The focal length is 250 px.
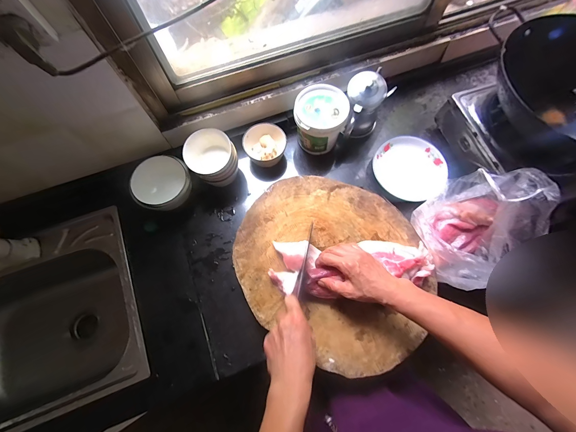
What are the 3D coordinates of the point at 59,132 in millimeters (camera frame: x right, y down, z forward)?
(-480, -175, 526)

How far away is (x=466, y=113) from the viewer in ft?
1.96

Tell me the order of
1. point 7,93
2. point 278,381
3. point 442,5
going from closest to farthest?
1. point 278,381
2. point 7,93
3. point 442,5

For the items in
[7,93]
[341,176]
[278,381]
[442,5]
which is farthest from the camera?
[341,176]

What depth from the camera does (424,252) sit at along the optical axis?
1.524ft

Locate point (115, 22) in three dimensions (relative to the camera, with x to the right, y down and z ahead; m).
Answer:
(-0.272, -0.305, 0.393)

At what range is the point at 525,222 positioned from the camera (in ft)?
1.53

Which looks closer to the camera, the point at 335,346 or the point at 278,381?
the point at 278,381

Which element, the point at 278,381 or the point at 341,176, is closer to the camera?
the point at 278,381

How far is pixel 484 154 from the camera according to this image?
0.58m

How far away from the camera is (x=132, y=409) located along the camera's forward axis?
1.08 m

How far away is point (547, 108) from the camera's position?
1.919ft

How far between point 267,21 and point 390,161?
1.778ft

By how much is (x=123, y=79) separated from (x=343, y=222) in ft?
1.67

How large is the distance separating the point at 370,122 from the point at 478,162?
0.27 meters

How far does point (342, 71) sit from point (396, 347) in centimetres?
63.6

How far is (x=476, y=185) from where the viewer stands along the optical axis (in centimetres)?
53.7

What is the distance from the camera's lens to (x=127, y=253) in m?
0.60

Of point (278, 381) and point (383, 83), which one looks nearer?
point (278, 381)

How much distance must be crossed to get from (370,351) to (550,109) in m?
0.69

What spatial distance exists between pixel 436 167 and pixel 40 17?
79.3cm

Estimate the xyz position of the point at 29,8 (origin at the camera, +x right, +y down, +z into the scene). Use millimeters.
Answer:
(-324, -260, 314)

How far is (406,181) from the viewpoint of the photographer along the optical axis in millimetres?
731
